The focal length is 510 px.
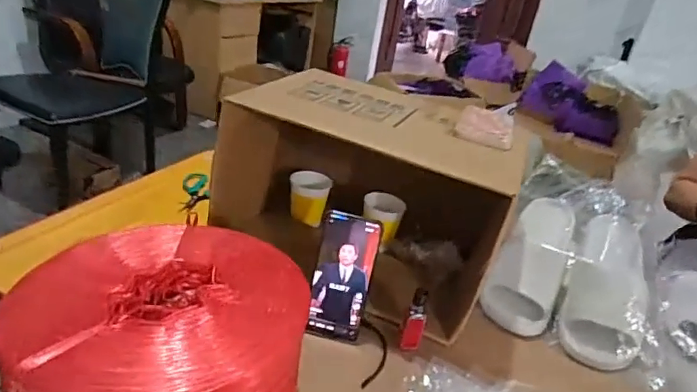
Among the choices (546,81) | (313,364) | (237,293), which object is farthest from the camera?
(546,81)

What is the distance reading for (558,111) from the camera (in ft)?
8.649

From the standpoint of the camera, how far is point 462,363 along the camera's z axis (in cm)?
67.8

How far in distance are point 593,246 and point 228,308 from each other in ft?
2.031

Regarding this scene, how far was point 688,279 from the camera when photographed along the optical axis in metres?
0.934

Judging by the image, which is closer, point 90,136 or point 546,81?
point 90,136

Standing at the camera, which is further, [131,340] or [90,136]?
[90,136]

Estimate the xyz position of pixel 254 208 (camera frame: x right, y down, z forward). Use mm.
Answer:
(-160, 22, 867)

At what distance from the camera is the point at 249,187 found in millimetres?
825

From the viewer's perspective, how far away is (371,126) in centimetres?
69.6

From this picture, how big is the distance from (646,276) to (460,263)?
1.042 feet

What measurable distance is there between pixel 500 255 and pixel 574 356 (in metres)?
0.178

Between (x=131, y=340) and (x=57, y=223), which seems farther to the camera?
(x=57, y=223)

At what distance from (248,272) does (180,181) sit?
0.502m

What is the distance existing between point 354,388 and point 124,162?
210.3cm

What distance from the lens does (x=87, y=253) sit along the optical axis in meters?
0.531

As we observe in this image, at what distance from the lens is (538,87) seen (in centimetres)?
267.2

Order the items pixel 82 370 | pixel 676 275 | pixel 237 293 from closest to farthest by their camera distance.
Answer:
pixel 82 370, pixel 237 293, pixel 676 275

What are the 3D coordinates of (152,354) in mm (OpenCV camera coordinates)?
(-178, 144, 465)

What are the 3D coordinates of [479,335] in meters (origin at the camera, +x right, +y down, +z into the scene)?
(0.189, 0.202, 0.737)

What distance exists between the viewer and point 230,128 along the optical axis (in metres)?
0.730

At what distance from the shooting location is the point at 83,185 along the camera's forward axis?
214.6 centimetres

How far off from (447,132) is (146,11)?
1.910 meters
